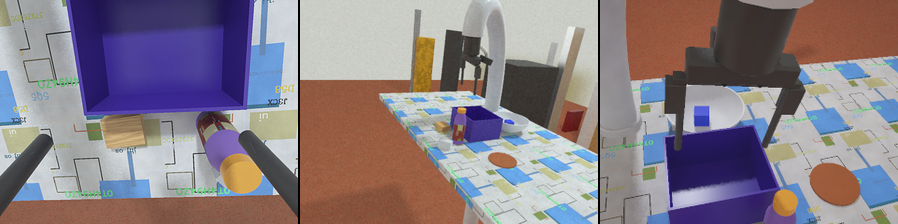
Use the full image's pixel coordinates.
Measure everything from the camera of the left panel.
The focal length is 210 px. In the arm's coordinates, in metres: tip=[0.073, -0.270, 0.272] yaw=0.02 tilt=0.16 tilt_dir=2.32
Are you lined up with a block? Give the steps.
Block: at (123, 130)
Going straight down, the gripper lands at: (159, 85)
Gap right in the picture ≈ -0.048 m
Gap up in the picture ≈ -0.059 m
Picture right, in the arm's axes = (cos(yaw), sin(yaw)) = (cos(0.02), sin(0.02)) = (1.000, 0.020)
Picture up, in the arm's axes = (-sin(yaw), cos(yaw)) = (-0.020, 1.000)
Move = gap right × picture right + gap up × picture up = -0.048 × (1.000, 0.020) + (-0.059) × (-0.020, 1.000) = (-0.047, -0.060) m
Goal = tip + move = (0.073, -0.270) + (-0.047, -0.060) = (0.026, -0.330) m
Length of the move = √((-0.047)² + (-0.060)²) = 0.076 m
Lined up (within 0.02 m)? 0.076 ≥ 0.02, so no
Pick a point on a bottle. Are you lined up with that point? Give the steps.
Bottle: at (227, 152)
Going straight down, the gripper lands at: (159, 85)
Gap right in the picture ≈ 0.064 m
Gap up in the picture ≈ -0.042 m
Picture right, in the arm's axes = (cos(yaw), sin(yaw)) = (cos(0.02), sin(0.02)) = (1.000, 0.020)
Picture up, in the arm's axes = (-sin(yaw), cos(yaw)) = (-0.020, 1.000)
Move = gap right × picture right + gap up × picture up = 0.064 × (1.000, 0.020) + (-0.042) × (-0.020, 1.000) = (0.065, -0.041) m
Goal = tip + move = (0.073, -0.270) + (0.065, -0.041) = (0.138, -0.311) m
Length of the move = √(0.065² + (-0.041)²) = 0.077 m
Lined up (within 0.02 m)? 0.077 ≥ 0.02, so no
